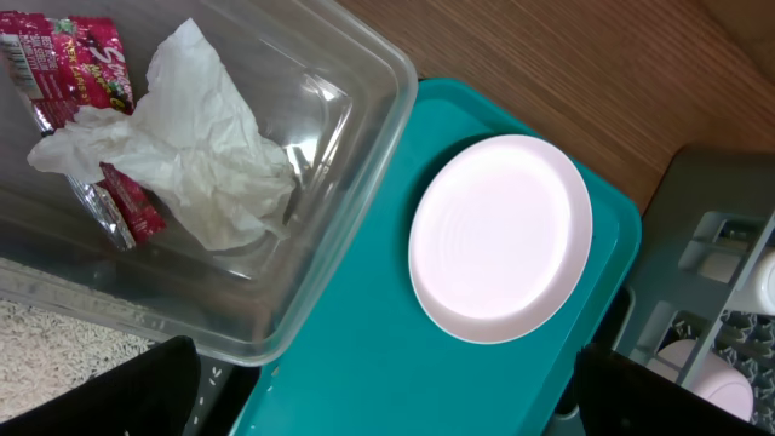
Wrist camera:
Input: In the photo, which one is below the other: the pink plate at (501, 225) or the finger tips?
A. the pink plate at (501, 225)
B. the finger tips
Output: B.
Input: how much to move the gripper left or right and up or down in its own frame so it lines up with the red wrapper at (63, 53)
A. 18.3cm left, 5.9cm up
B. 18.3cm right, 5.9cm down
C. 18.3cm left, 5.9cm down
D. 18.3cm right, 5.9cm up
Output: A.
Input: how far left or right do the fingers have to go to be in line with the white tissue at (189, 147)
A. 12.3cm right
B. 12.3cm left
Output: B.
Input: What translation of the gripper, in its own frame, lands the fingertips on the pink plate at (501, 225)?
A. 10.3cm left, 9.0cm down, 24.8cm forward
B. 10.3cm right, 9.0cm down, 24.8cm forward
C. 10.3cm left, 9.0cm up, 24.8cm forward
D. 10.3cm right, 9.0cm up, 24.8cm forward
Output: B.
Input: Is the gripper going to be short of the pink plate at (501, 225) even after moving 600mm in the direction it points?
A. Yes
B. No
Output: B.
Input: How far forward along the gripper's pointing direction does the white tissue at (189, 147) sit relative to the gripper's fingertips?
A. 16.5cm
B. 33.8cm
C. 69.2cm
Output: A.
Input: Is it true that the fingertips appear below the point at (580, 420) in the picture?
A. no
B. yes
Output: A.
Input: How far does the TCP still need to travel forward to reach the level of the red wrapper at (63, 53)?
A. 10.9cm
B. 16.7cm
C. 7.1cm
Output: B.
